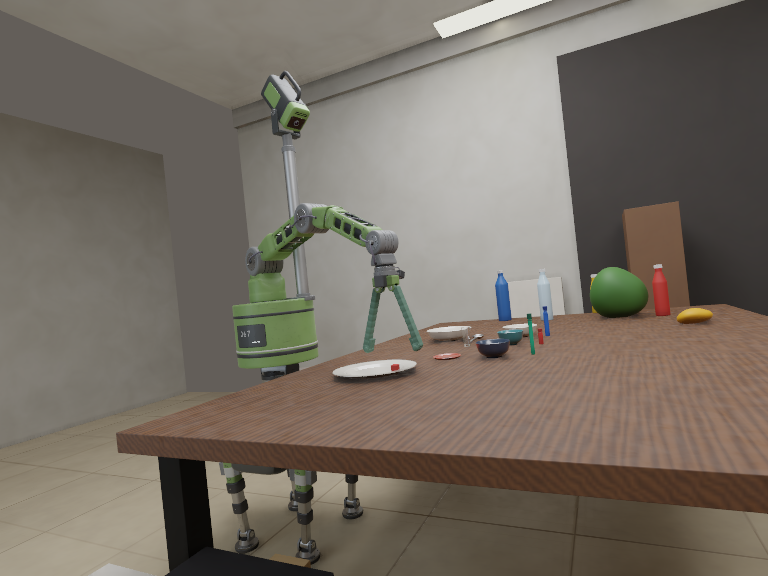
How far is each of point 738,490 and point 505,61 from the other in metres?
3.516

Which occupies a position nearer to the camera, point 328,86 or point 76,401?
point 328,86

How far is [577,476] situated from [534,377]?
53.6 cm

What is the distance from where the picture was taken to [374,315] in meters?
1.388

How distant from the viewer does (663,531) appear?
1.711 metres

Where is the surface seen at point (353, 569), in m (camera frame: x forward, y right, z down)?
(1.676, -0.113, 1.039)

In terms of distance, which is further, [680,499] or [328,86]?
[328,86]

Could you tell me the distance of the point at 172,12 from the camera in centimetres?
296.0

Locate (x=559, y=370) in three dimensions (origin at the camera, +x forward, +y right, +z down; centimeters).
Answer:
(117.0, 45.2, 21.3)

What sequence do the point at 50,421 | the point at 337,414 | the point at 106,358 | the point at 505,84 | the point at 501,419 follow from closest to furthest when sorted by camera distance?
the point at 501,419
the point at 337,414
the point at 505,84
the point at 50,421
the point at 106,358

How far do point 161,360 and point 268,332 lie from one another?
167.97 inches

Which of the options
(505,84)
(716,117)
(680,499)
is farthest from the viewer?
(505,84)

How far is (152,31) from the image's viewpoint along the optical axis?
3.137 m

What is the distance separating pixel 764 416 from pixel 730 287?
270.2 cm

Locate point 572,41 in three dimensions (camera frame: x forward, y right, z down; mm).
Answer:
(3212, 1334, -1744)

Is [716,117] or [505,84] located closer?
[716,117]

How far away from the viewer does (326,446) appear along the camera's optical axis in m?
0.766

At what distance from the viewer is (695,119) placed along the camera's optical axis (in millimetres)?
2904

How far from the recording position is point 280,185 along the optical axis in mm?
4355

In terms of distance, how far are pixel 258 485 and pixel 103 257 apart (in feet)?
11.795

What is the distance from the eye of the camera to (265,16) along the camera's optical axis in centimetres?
310.2

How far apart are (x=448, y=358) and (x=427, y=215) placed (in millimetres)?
2381

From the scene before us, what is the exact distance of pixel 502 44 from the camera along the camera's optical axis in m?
3.419
